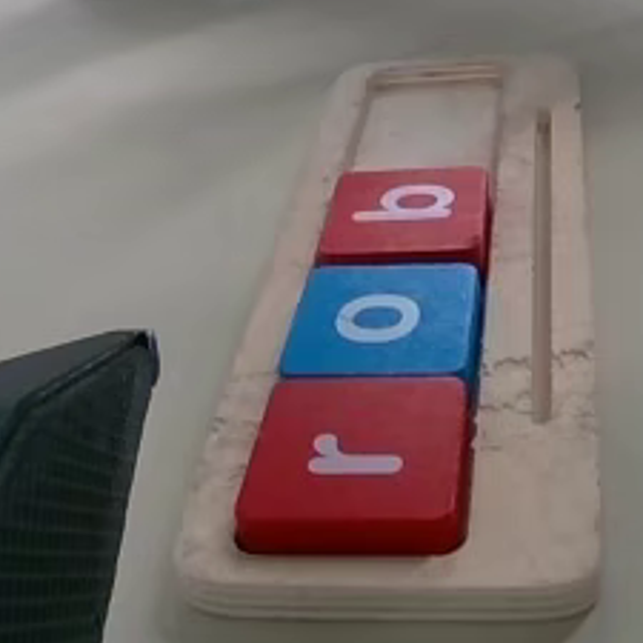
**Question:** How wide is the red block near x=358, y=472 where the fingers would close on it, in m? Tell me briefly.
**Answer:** 0.03 m, roughly.

